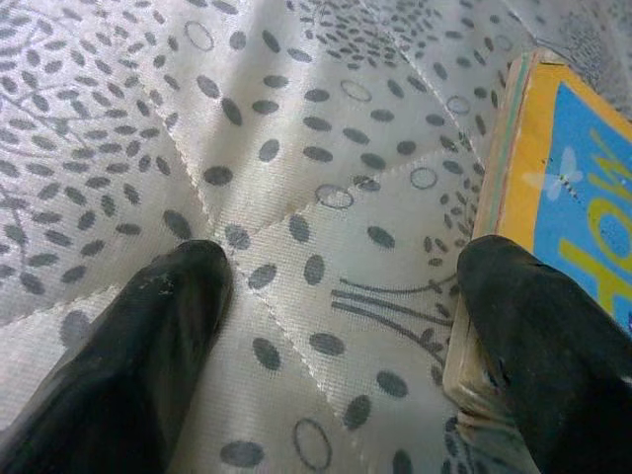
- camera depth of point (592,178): 14.4 centimetres
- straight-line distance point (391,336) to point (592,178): 10.2 centimetres
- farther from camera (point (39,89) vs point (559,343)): point (39,89)
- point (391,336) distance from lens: 10.1 centimetres
